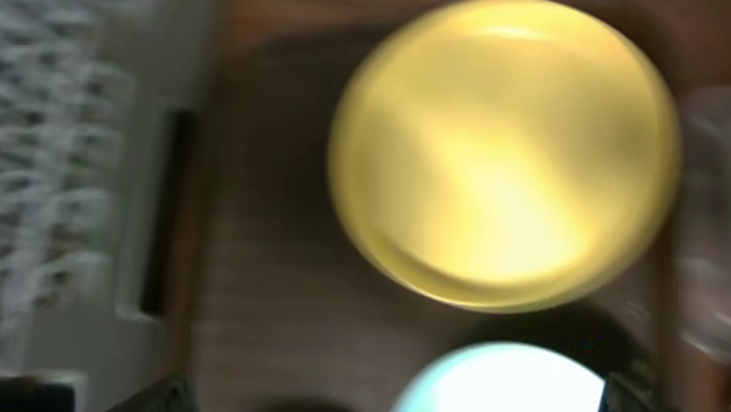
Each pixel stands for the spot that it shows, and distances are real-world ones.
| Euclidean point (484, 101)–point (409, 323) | 142 mm |
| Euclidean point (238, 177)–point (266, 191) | 27 mm |
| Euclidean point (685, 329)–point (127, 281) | 325 mm |
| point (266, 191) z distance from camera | 359 mm |
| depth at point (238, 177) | 370 mm |
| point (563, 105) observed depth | 302 mm |
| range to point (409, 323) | 301 mm |
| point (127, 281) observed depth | 337 mm |
